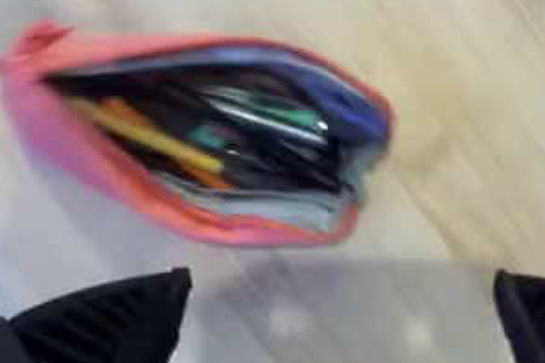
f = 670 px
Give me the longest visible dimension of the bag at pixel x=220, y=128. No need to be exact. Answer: About 213 mm.
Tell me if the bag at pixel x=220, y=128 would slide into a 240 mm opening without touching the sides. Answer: Yes.
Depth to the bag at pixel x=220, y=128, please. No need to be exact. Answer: About 401 mm.
